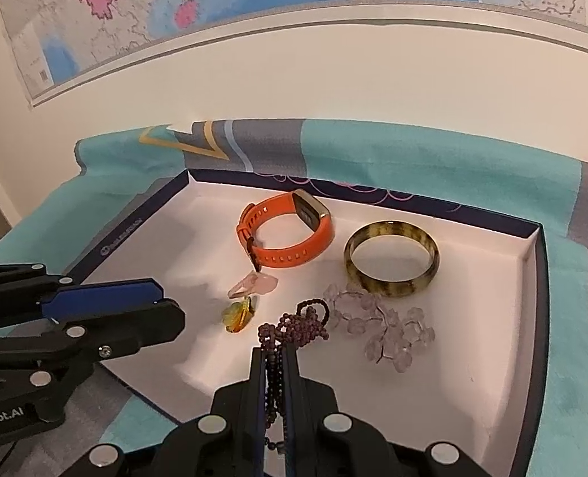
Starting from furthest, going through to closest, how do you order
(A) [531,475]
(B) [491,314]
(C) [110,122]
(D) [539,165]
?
(C) [110,122]
(D) [539,165]
(B) [491,314]
(A) [531,475]

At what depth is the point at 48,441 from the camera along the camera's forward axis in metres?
0.147

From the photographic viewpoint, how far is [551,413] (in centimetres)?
12.1

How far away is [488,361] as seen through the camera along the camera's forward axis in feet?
0.500

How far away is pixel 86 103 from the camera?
1.523ft

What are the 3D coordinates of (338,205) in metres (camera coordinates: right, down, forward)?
(0.033, -0.025, 0.254)

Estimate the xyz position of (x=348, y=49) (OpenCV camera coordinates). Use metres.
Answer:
(0.049, -0.164, 0.265)

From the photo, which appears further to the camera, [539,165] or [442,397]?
[539,165]

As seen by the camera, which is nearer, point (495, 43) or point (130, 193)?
point (495, 43)

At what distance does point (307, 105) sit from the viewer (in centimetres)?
31.9

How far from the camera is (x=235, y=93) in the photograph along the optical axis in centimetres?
34.6

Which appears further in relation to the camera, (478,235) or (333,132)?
(333,132)

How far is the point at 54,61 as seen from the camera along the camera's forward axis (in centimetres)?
43.2

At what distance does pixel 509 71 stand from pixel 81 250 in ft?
1.378

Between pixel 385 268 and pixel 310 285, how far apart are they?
0.050 metres

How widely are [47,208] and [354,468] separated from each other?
0.524 metres

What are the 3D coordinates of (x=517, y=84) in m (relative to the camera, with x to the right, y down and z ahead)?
(0.177, -0.126, 0.212)

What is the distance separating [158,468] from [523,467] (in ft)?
0.408

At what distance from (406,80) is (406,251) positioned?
14.8 cm

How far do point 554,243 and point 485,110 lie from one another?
119 mm

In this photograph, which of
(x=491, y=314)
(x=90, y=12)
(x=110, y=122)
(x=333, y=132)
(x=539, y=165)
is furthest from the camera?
(x=110, y=122)

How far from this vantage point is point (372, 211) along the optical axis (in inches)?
9.55

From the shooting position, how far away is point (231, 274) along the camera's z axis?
235 mm
